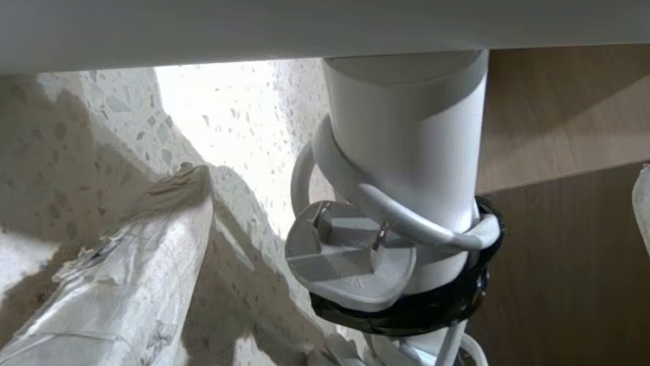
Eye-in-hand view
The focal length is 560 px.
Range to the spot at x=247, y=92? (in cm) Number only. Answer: 20.2
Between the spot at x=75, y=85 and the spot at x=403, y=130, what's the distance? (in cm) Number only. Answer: 6.7
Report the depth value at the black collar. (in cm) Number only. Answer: 14.0
